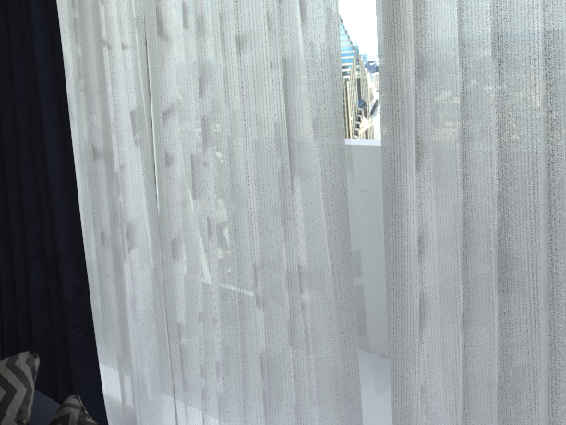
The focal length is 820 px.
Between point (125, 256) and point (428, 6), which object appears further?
point (125, 256)

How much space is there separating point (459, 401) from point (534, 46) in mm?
970

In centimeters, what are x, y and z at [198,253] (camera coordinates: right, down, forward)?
(-33, 16, 313)

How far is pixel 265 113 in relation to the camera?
2737mm

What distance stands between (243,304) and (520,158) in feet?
4.37

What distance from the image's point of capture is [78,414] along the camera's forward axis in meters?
2.68

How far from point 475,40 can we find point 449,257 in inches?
22.5

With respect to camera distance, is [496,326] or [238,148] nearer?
[496,326]

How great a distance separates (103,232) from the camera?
3.65 m

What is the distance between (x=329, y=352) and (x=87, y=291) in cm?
158

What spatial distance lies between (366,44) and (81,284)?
6.66 feet

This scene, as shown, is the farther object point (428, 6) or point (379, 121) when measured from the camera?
point (379, 121)

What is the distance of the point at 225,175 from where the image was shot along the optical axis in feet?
9.73

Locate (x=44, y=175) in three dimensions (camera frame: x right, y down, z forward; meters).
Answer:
(-1.16, -0.18, 3.97)

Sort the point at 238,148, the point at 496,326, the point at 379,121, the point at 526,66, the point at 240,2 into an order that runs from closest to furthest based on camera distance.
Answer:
the point at 526,66, the point at 496,326, the point at 379,121, the point at 240,2, the point at 238,148

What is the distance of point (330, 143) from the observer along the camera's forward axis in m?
2.51

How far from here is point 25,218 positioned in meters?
4.10

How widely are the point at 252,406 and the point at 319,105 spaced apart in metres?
1.19

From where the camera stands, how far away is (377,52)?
2433 mm

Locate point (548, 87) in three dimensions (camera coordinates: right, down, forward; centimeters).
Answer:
(60, -28, 183)

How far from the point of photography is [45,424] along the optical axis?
2972mm

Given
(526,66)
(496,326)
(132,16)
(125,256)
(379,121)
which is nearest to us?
(526,66)

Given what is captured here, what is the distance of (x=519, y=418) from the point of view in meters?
2.06
